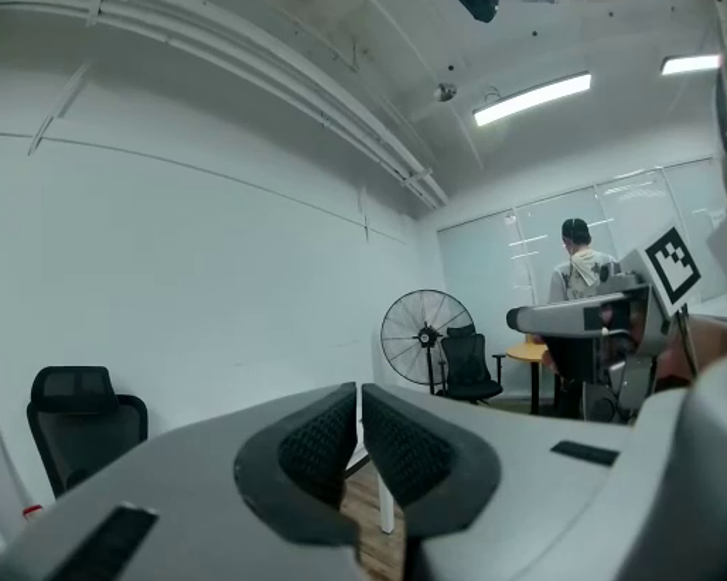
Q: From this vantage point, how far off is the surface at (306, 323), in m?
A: Maybe 1.35 meters.
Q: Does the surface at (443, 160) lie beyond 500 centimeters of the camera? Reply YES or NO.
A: NO.
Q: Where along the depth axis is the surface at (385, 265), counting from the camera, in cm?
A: Looks like 223 centimeters.
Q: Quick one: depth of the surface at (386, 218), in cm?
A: Depth: 246 centimeters.
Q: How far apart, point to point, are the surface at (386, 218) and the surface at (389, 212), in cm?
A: roughly 14 centimeters
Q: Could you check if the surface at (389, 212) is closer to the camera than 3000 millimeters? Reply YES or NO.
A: YES.
